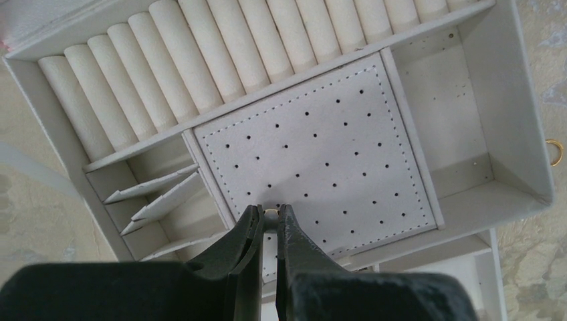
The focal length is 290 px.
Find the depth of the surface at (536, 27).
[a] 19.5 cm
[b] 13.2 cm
a
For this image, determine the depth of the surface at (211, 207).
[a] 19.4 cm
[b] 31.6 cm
a
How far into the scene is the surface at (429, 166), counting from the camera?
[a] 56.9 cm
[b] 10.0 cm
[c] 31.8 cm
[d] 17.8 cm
d
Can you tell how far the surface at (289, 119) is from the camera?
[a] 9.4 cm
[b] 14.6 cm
b
